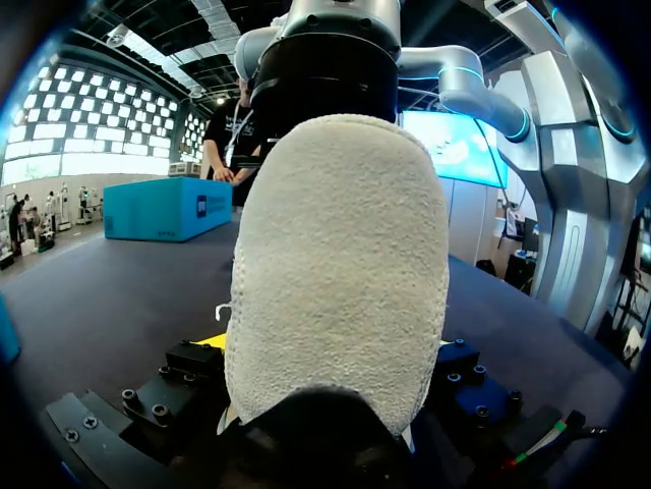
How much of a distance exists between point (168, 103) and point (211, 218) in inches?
264.56

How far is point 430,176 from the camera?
2.14 inches

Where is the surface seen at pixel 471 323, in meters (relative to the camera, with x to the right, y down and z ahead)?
(0.156, 0.078, 0.179)

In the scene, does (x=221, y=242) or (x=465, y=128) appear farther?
(x=465, y=128)

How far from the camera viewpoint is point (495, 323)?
173 mm

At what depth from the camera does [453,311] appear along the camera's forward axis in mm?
208

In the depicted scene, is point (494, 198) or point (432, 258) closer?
point (432, 258)

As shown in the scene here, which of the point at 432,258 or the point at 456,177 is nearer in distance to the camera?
the point at 432,258

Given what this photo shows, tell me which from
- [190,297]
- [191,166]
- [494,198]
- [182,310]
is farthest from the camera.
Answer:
[191,166]

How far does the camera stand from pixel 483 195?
6.853 feet

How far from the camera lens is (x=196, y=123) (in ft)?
15.34

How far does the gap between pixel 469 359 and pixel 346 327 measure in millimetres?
55

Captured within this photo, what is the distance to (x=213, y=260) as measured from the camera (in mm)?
315

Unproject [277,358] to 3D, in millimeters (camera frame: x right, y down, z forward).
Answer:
(-11, 26, 46)

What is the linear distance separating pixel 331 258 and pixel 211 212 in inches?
23.48

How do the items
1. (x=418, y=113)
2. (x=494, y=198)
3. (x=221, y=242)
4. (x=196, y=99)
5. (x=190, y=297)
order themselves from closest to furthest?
(x=190, y=297), (x=221, y=242), (x=418, y=113), (x=494, y=198), (x=196, y=99)

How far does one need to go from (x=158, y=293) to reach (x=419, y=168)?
0.26 metres

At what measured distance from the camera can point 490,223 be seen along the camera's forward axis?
2.23m

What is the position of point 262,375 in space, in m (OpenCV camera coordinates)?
(-0.015, 0.032, 0.046)

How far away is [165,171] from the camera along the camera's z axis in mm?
4405

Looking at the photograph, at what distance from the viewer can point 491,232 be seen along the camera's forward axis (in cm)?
227.1

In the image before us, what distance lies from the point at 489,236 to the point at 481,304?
2895 millimetres

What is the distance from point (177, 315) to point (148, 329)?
35 millimetres
